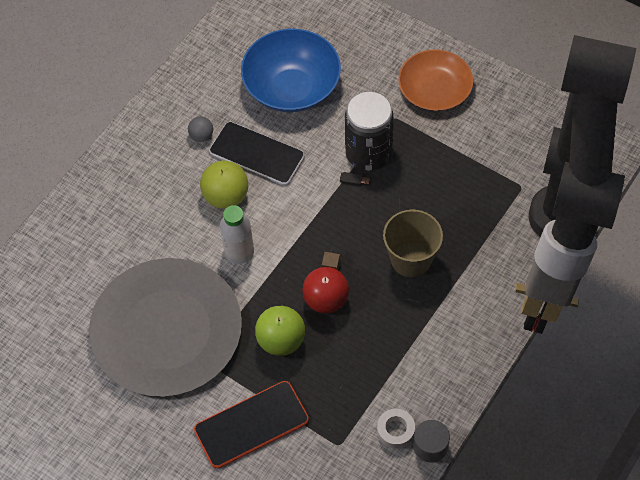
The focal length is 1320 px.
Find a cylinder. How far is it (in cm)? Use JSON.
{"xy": [431, 441], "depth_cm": 191.2}
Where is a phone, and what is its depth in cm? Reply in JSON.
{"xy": [251, 424], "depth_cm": 196.5}
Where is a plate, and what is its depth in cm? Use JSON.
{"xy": [165, 327], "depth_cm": 205.1}
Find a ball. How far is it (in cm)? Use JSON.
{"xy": [200, 129], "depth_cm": 218.8}
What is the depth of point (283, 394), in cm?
198.7
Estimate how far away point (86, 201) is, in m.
2.171
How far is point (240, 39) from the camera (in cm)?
232.5
